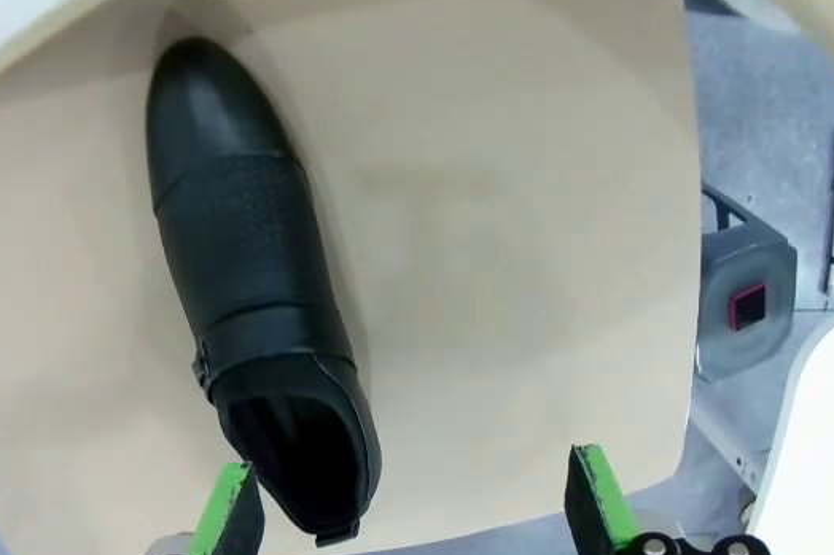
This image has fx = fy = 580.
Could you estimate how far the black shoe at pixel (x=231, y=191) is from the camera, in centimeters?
27
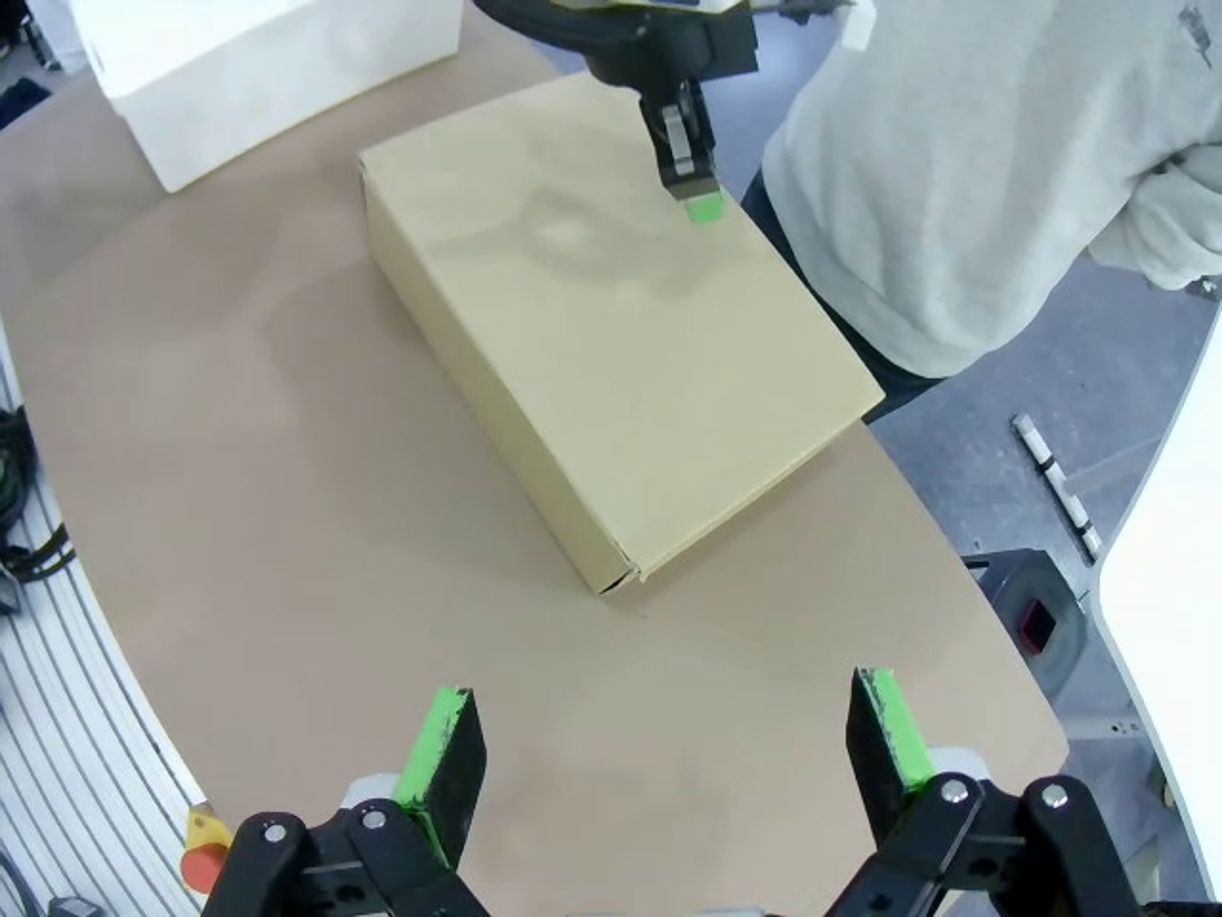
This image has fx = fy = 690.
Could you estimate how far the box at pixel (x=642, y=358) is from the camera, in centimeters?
41
